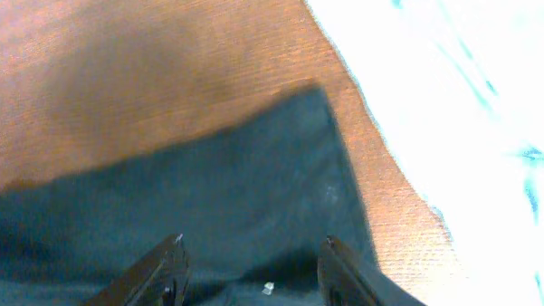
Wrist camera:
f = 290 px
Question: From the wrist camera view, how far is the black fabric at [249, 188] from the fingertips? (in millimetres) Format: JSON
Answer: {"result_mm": 134}

